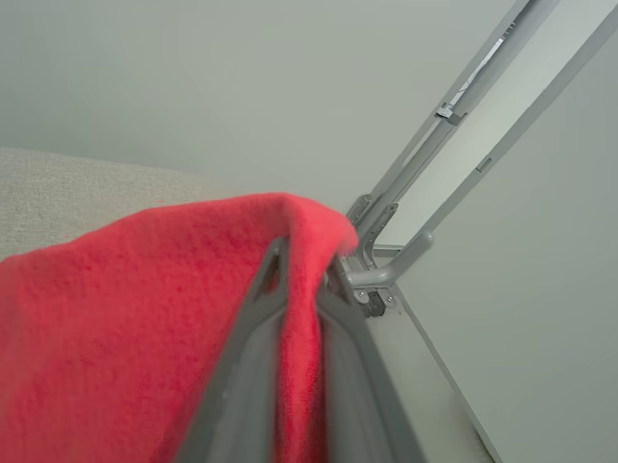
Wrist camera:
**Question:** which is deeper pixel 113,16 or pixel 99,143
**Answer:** pixel 99,143

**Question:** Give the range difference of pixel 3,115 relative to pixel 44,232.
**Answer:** roughly 10.2 inches

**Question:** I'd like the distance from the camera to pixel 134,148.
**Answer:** roughly 24.6 inches

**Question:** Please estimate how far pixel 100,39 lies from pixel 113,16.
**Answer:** roughly 1.5 inches

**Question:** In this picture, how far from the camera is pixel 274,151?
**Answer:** roughly 28.3 inches

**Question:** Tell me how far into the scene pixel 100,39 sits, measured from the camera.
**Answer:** roughly 19.7 inches

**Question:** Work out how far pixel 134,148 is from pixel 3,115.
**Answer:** roughly 7.4 inches

